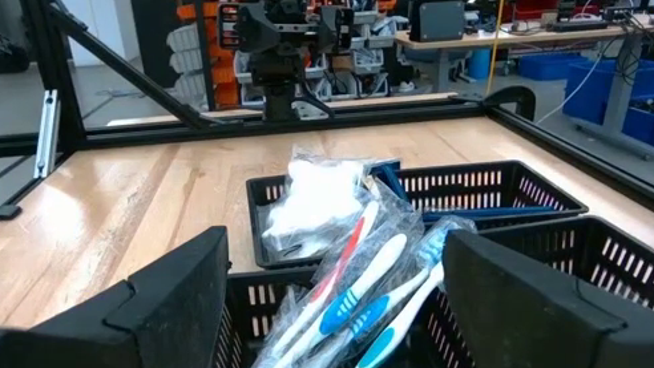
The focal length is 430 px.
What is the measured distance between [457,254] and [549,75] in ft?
15.126

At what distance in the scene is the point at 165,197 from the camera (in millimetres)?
532

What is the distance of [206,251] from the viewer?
0.087 m

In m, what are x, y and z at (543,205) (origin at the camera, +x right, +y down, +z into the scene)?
(0.197, 0.019, 0.410)

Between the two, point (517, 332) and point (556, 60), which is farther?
point (556, 60)

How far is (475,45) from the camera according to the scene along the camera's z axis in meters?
2.210

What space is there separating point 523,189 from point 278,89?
421 millimetres

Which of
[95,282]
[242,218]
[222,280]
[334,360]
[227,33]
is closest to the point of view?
[222,280]

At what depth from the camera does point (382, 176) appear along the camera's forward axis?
1.442ft

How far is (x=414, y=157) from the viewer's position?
0.623 m

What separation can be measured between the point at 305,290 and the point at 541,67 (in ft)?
14.752

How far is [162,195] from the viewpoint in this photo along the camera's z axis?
0.536m

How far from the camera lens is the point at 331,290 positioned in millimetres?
277

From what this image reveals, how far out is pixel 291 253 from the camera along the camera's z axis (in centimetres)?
33.3

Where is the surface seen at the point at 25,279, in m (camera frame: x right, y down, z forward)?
(-0.283, 0.090, 0.383)

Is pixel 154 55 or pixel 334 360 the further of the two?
pixel 154 55

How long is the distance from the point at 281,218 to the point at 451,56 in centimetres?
257.3

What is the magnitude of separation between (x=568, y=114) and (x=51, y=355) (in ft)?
12.481

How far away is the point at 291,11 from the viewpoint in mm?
549

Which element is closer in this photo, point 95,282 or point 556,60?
point 95,282

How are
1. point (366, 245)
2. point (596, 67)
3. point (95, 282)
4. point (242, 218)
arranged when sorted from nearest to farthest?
point (366, 245), point (95, 282), point (242, 218), point (596, 67)

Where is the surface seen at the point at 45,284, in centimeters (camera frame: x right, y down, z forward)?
(-25.7, 9.3, 37.4)

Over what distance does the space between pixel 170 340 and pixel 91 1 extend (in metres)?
5.474
